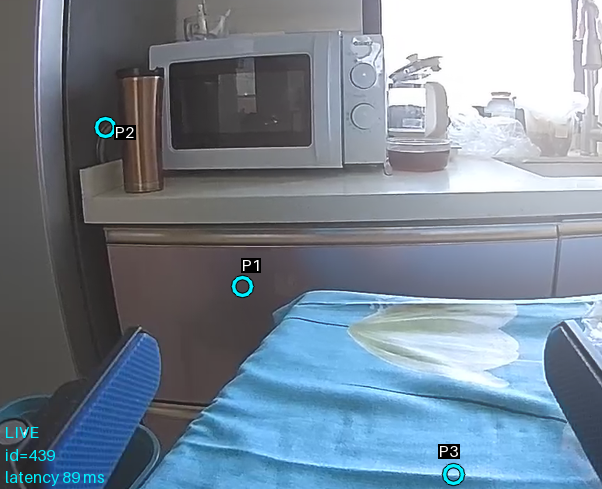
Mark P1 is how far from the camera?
Approx. 0.734 metres.

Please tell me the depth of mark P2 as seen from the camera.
Approx. 0.787 metres.

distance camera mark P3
Approx. 0.254 metres.

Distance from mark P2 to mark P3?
Approx. 0.769 metres.

